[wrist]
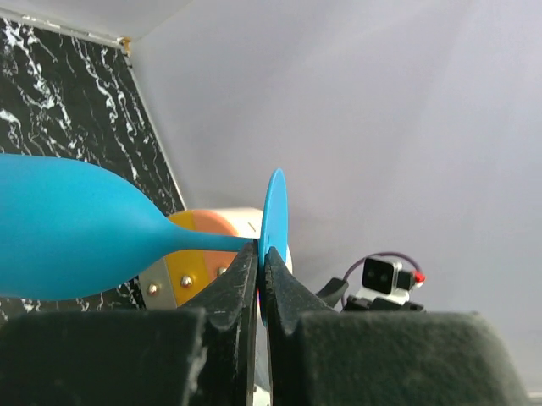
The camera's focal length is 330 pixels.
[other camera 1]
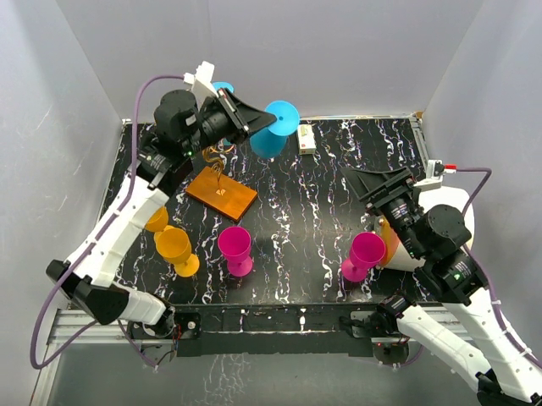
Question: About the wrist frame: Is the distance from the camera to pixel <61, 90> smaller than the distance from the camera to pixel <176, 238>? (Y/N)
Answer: N

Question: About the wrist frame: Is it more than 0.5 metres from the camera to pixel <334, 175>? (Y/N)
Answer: Y

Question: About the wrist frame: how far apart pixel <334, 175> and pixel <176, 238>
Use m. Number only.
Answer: 0.570

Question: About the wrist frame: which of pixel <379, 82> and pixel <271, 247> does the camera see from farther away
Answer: pixel <379, 82>

